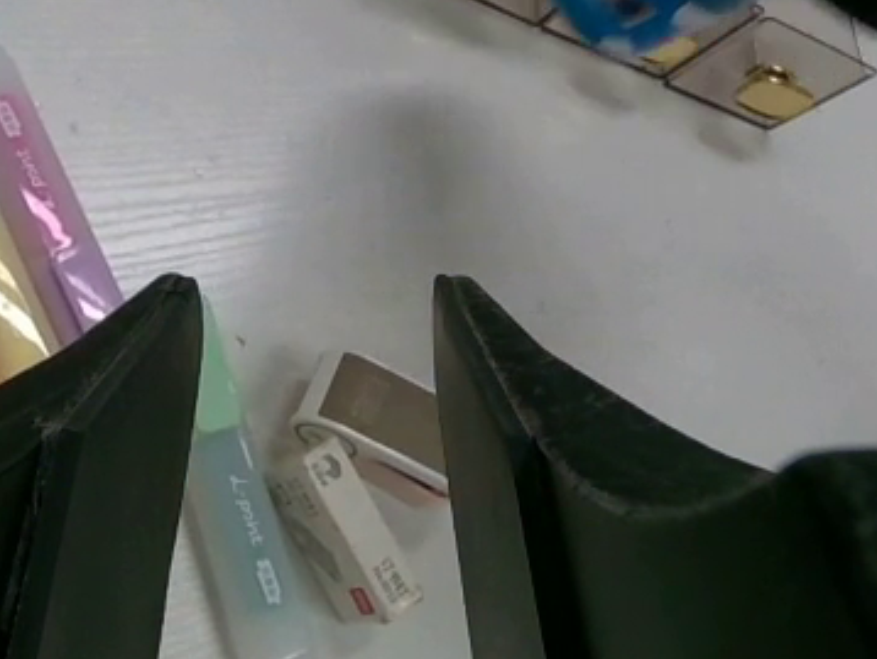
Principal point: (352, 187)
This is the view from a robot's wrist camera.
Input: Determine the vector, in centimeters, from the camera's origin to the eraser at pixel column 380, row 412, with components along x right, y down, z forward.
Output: 0.9, 7.0, 29.7
